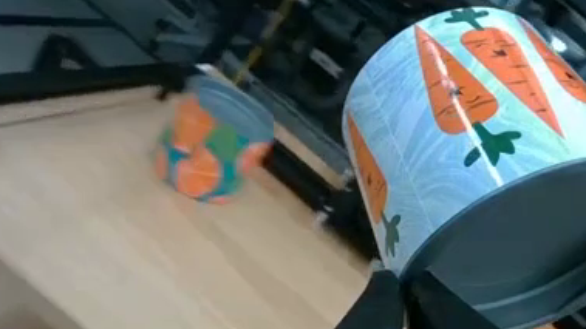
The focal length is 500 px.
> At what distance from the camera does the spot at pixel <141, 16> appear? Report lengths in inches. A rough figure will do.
141 in
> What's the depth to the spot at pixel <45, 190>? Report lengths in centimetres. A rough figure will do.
27 cm
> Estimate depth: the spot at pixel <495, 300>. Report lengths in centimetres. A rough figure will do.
13 cm
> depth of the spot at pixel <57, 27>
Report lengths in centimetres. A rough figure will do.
278 cm
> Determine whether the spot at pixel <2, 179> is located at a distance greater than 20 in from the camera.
no
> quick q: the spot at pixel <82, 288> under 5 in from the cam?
no
